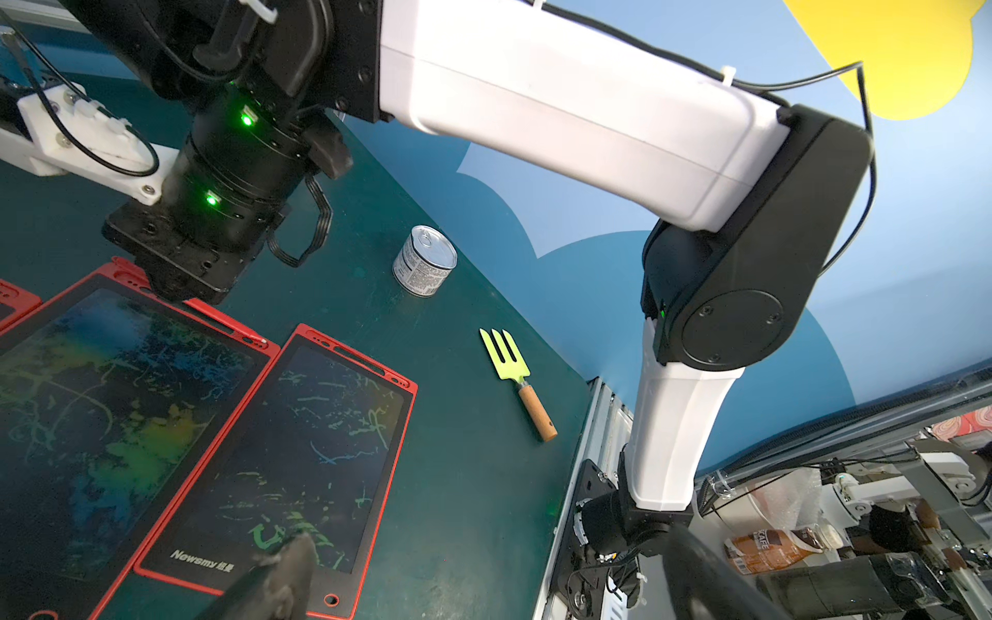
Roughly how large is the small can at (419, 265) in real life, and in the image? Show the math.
Actual size ~ 8.7 cm
Edges: (404, 286), (442, 235)
Size in the image = sqrt((442 - 404)**2 + (286 - 235)**2) = 64 px
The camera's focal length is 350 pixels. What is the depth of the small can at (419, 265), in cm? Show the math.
Depth = focal length * actual size / size in the image = 350 * 8.7 / 64 = 47.6 cm
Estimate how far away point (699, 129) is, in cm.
15.8
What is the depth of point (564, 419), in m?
0.550
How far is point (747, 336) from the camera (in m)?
0.196
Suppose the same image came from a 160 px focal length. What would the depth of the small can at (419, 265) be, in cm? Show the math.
Depth = focal length * actual size / size in the image = 160 * 8.7 / 64 = 21.8 cm
